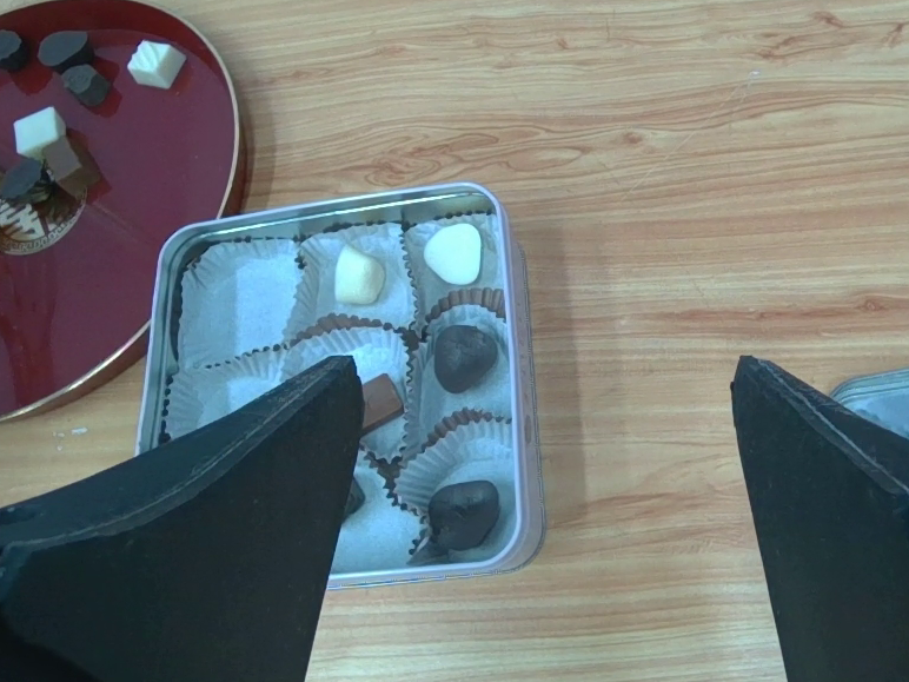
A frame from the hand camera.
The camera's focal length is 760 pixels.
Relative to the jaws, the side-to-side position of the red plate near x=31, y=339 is 31cm left.
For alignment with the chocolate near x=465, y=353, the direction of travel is left.
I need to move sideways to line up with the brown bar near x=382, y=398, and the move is 8cm left.
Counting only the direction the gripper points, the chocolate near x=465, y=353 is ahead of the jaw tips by 13cm.
